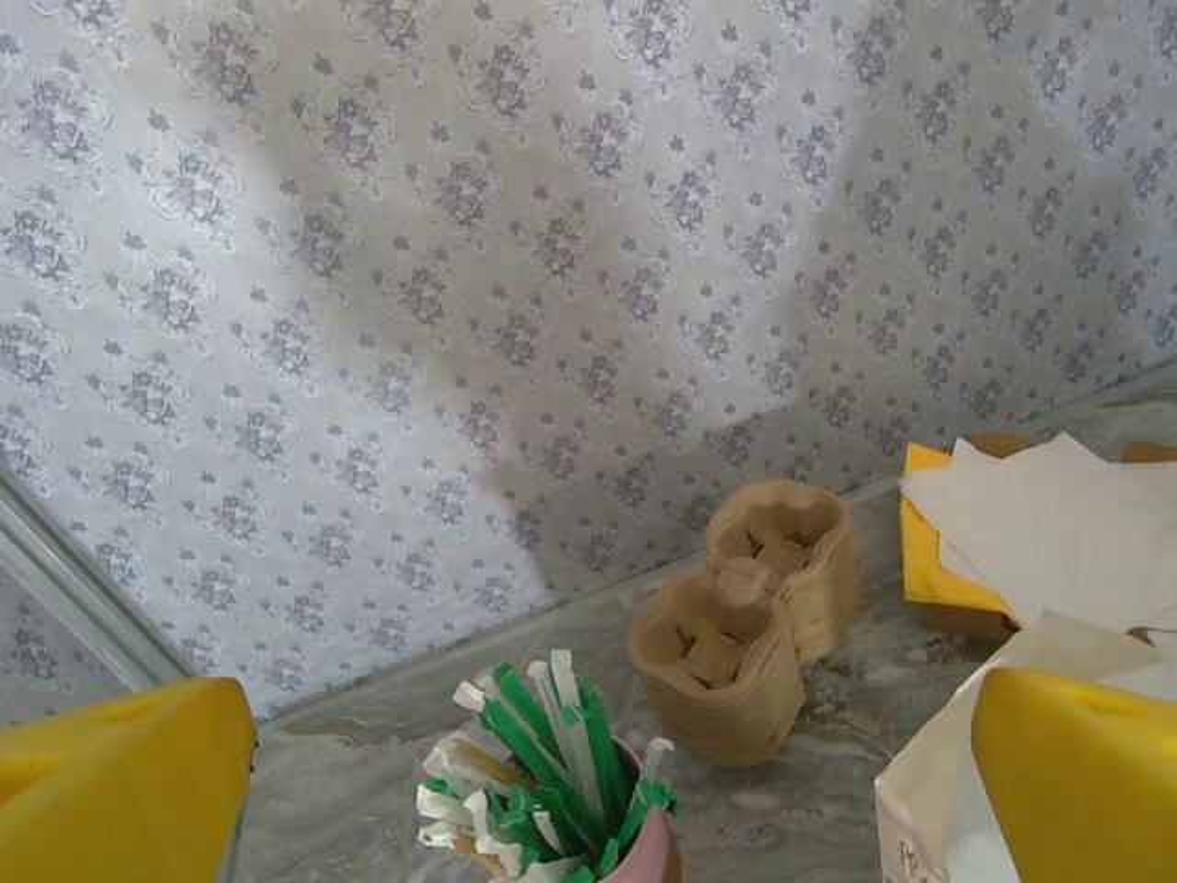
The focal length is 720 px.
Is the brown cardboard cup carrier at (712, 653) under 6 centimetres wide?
No.
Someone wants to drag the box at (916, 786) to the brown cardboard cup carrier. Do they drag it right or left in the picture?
Left.
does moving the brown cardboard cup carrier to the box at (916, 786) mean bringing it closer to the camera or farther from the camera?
Closer.
